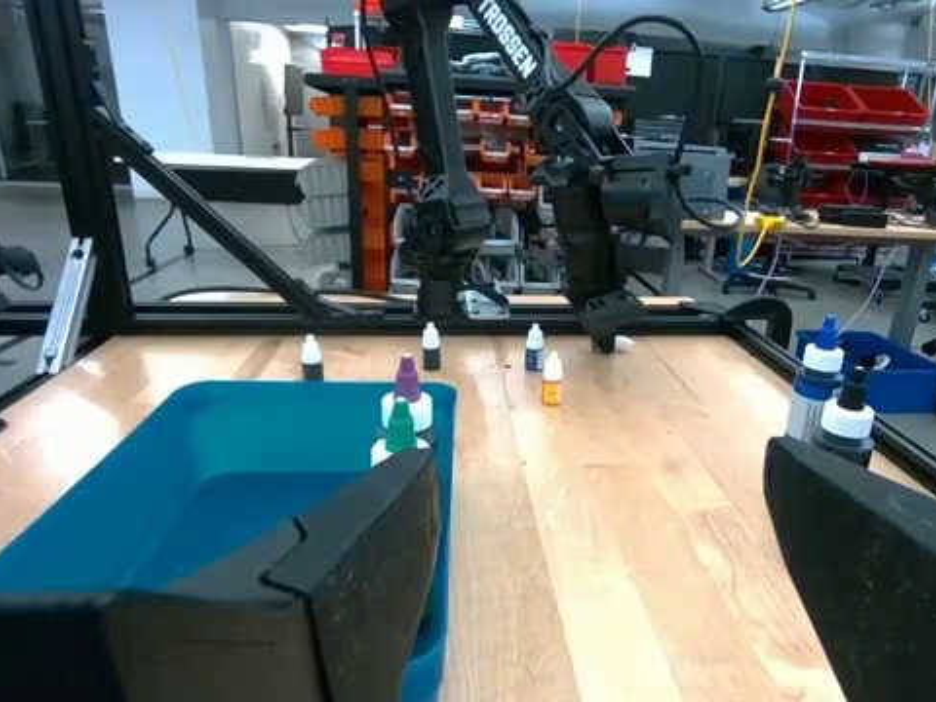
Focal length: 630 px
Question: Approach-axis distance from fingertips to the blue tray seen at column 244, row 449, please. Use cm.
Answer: 29.2

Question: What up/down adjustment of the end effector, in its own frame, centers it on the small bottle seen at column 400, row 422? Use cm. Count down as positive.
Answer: 7.7

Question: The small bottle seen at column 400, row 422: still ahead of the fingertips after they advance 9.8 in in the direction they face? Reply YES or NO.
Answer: NO.

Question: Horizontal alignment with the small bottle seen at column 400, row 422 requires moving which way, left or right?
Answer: left

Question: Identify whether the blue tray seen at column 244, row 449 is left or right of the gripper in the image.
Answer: left

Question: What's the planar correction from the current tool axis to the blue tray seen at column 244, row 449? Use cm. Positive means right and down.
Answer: -22.1, 16.1

